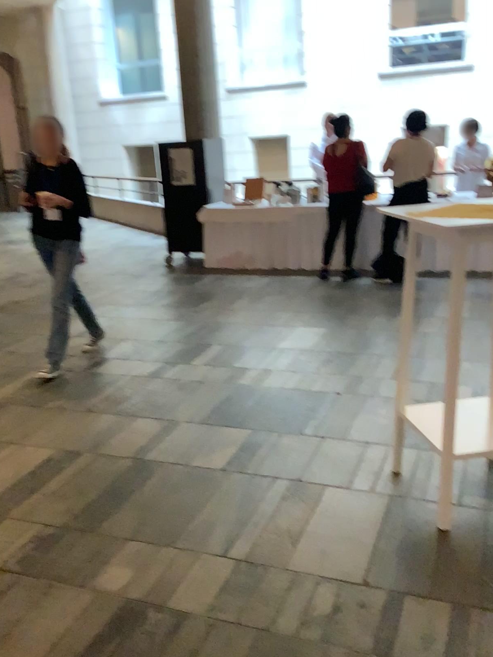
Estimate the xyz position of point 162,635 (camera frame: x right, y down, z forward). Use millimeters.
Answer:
(-265, 973, 2046)

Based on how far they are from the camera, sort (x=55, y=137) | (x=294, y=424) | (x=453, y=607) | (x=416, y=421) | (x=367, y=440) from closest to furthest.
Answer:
1. (x=453, y=607)
2. (x=416, y=421)
3. (x=367, y=440)
4. (x=294, y=424)
5. (x=55, y=137)

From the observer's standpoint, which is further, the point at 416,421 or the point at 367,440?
the point at 367,440

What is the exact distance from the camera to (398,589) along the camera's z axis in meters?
2.19

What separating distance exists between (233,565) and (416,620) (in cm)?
67

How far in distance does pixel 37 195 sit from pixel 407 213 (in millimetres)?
2776

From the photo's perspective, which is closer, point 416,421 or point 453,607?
point 453,607

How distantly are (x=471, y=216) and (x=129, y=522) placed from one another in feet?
5.87

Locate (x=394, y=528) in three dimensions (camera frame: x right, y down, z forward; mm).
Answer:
(578, 779, 2527)

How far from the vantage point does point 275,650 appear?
77.1 inches

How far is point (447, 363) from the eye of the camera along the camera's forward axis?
241 centimetres

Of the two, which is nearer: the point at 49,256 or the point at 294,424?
the point at 294,424

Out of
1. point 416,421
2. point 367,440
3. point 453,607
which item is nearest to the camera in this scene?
point 453,607

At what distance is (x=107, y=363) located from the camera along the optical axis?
4613mm

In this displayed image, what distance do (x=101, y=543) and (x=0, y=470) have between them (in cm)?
91

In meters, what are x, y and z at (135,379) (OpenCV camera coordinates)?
(-0.74, 0.33, 4.30)

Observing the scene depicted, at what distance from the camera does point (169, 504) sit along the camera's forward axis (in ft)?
9.16

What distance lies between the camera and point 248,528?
2588mm

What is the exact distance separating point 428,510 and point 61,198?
3.04m

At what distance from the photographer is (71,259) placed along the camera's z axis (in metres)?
4.64

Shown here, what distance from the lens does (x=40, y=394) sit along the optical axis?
4.13 m

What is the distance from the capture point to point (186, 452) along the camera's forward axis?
128 inches

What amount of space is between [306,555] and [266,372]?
6.41 feet
